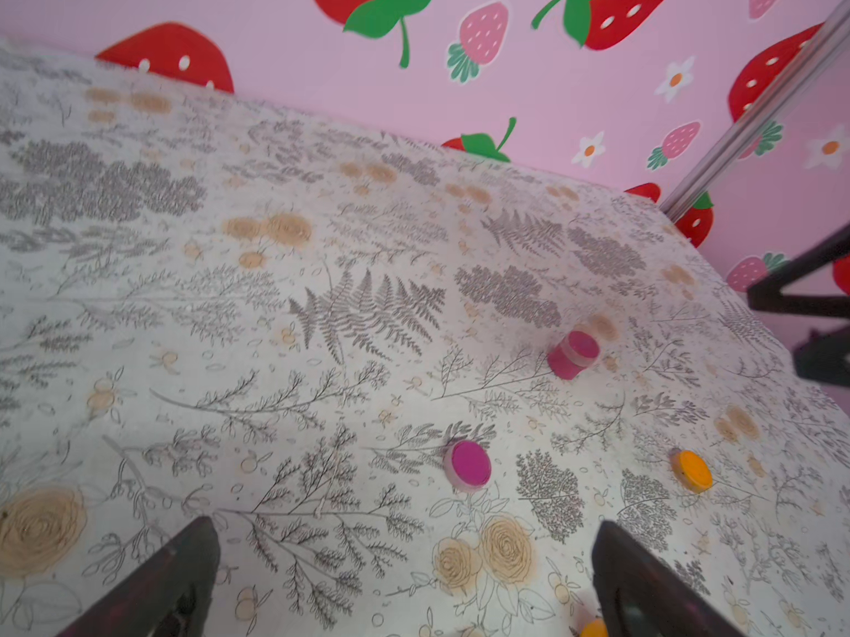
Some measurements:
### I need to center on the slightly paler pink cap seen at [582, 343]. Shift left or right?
right

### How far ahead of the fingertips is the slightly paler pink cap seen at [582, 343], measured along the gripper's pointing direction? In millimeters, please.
225

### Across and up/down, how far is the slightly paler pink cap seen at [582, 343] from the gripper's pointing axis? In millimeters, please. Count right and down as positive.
[149, 76]

